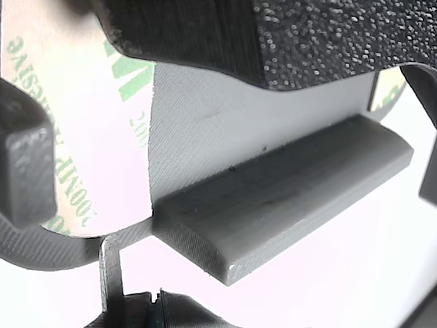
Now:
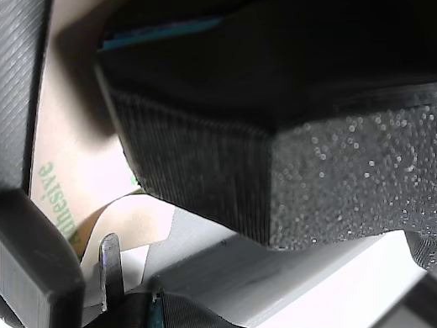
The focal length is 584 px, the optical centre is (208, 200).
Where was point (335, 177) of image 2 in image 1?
out of view
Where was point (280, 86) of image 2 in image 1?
out of view
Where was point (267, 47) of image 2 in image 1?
out of view
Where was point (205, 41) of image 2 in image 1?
out of view
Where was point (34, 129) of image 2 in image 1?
[0, 1]
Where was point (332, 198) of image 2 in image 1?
[323, 0]
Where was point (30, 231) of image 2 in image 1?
out of view
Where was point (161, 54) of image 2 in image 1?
out of view
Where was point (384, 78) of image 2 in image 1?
out of view
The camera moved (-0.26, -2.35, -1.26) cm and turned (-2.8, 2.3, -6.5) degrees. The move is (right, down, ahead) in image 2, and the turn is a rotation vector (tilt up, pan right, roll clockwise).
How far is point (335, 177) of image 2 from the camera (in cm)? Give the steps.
Match in image 1: out of view, so can't triangulate
Depth by eye ≈ 6.7 cm
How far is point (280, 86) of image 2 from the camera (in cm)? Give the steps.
Match in image 1: out of view, so can't triangulate
Depth by eye ≈ 6.0 cm
